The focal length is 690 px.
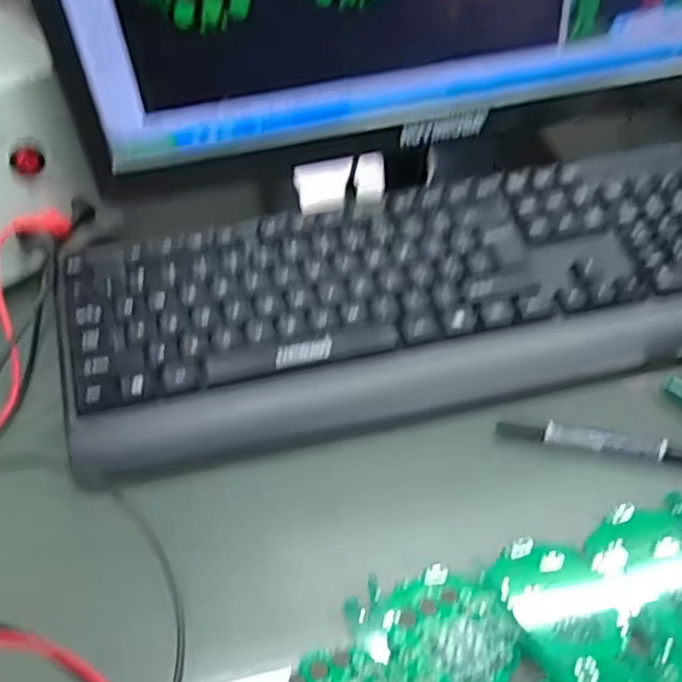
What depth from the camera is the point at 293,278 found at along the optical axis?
0.440 m

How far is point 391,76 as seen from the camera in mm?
461

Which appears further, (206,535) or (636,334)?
(636,334)

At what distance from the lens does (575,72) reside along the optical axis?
1.590 ft

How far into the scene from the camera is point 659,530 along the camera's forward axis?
342 mm

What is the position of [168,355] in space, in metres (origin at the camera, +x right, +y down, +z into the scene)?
(-0.099, 0.013, 0.403)

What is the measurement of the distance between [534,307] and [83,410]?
27.0cm

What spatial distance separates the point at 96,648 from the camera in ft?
1.051

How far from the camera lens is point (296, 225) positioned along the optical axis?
471 millimetres

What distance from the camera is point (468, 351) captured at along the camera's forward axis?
414mm

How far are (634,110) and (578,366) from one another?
0.309m

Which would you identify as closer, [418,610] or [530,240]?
[418,610]

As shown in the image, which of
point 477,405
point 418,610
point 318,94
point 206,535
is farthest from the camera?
point 318,94

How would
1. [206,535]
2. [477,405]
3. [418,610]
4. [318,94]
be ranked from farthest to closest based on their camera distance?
1. [318,94]
2. [477,405]
3. [206,535]
4. [418,610]

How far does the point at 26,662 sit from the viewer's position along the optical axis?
0.255 metres

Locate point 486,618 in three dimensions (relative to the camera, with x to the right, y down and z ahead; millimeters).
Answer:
(69, 131, 302)

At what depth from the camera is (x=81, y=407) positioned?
38.4cm

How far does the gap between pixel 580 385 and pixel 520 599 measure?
0.144 metres

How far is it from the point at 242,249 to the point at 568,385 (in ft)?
0.715

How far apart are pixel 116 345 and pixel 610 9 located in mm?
361

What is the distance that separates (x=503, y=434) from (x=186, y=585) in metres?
0.196

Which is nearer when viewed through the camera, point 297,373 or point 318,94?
point 297,373

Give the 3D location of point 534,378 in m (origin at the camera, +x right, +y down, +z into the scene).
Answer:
(0.114, 0.026, 0.408)
